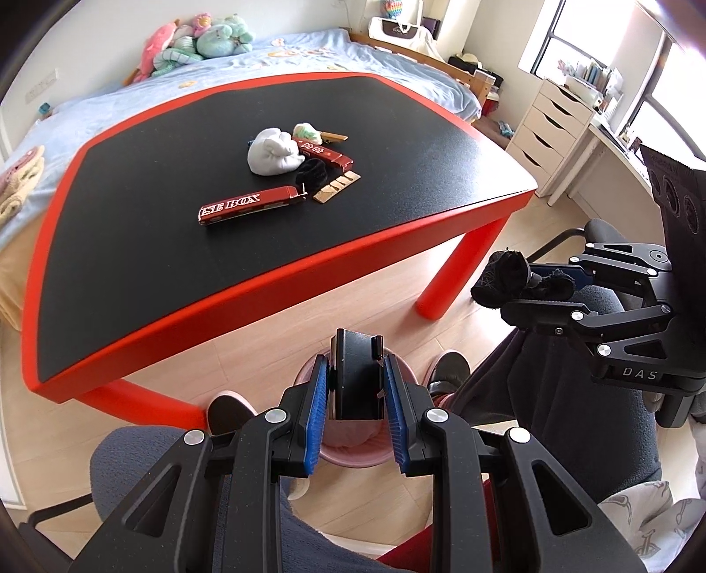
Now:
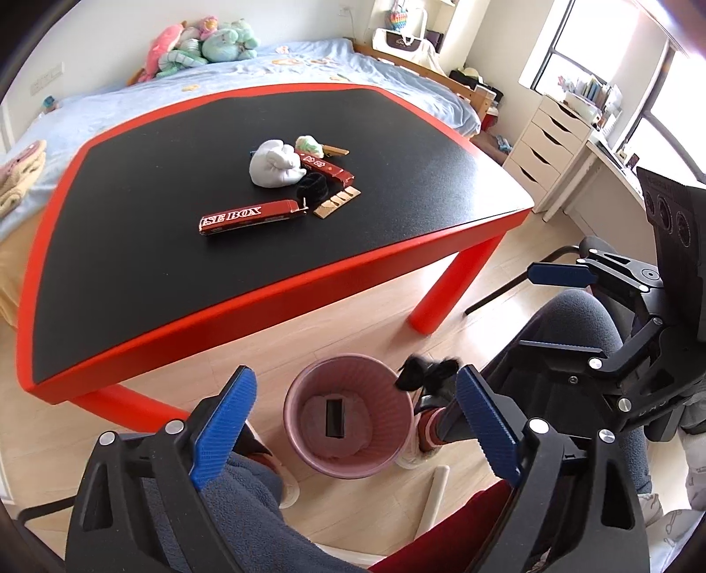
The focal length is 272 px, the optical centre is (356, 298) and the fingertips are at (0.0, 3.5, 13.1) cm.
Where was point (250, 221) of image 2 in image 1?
[249, 209]
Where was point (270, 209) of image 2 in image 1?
[269, 195]
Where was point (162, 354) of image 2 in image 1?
[167, 345]
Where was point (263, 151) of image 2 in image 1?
[261, 140]
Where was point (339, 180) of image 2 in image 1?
[338, 165]
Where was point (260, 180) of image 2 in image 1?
[258, 169]
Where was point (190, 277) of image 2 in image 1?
[192, 267]
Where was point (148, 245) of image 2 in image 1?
[149, 239]
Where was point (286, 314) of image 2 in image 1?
[292, 299]
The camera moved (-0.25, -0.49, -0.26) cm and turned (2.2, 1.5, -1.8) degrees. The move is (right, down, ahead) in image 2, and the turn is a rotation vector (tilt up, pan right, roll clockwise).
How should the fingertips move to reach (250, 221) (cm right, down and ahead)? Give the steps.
Same point in image 1: (249, 209)
Lens distortion: small
With the camera's turn undone = (249, 209) rotated by (-2.2, -1.5, 1.8) degrees = (245, 216)
Parallax in x = 245 − 250 = -5 px, too small to triangulate
Estimated depth ≈ 20.5 cm
Right of the camera ≈ -8.7 cm
Down from the camera ≈ -6.4 cm
Offset = (right, down, depth) − fingertips = (-8.7, -6.4, 20.5) − (0.0, 3.5, 13.1) = (-8.7, -9.9, 7.4) cm
Between the fingers? no
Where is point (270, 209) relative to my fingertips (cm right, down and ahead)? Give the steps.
Same point in image 1: (269, 195)
Lens distortion: small
With the camera's turn undone = (269, 195) rotated by (-2.2, -1.5, 1.8) degrees = (265, 203)
Parallax in y = 203 − 209 = -6 px, too small to triangulate
Estimated depth ≈ 20.7 cm
Right of the camera ≈ -7.1 cm
Down from the camera ≈ -7.4 cm
Offset = (right, down, depth) − fingertips = (-7.1, -7.4, 20.7) − (0.0, 3.5, 13.1) = (-7.1, -10.9, 7.6) cm
Between the fingers? no
